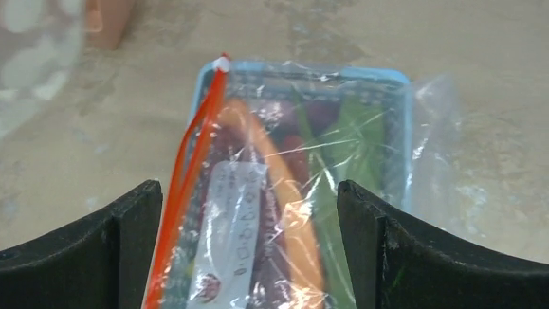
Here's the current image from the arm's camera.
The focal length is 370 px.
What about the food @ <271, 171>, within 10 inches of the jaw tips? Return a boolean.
True
